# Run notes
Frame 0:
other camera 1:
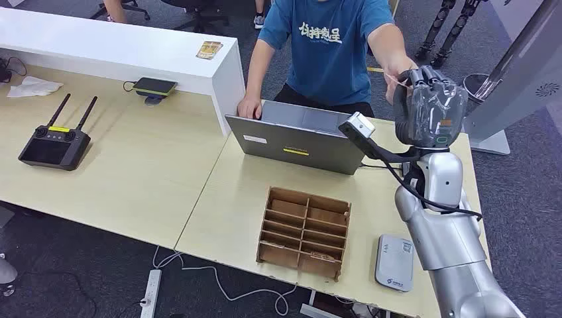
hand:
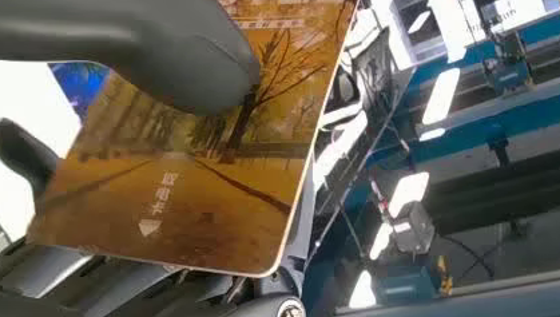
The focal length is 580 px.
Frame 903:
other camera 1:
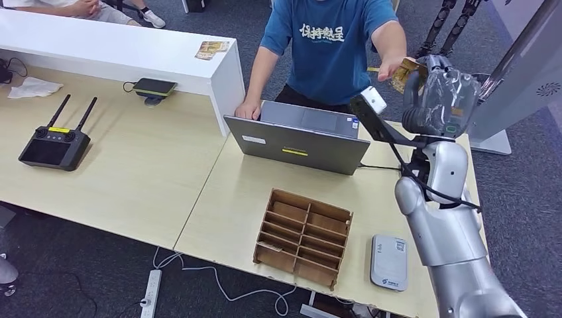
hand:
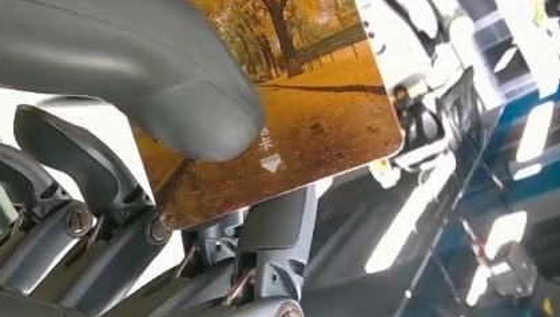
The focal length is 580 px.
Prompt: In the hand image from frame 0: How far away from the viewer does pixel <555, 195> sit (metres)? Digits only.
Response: 3.44

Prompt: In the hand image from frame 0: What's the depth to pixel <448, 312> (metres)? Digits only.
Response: 2.42

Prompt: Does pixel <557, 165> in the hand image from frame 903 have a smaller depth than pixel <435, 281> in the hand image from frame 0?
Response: no

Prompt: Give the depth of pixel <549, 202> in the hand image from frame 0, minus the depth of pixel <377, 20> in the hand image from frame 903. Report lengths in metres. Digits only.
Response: 1.42

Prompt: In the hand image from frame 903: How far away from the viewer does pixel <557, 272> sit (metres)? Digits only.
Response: 3.42

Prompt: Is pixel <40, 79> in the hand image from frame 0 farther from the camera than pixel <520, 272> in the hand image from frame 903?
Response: yes

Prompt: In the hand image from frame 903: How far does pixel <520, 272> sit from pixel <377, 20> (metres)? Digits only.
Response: 1.03

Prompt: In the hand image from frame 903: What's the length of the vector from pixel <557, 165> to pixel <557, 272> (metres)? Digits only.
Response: 0.79

